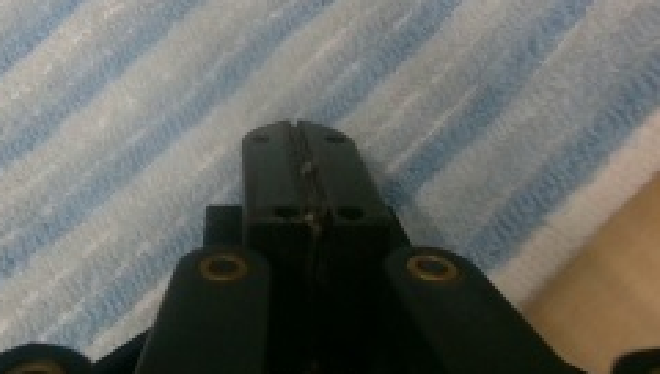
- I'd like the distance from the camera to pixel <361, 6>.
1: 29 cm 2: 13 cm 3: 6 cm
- 2
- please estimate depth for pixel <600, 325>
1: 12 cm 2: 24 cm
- 1
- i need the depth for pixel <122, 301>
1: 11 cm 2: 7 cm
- 1
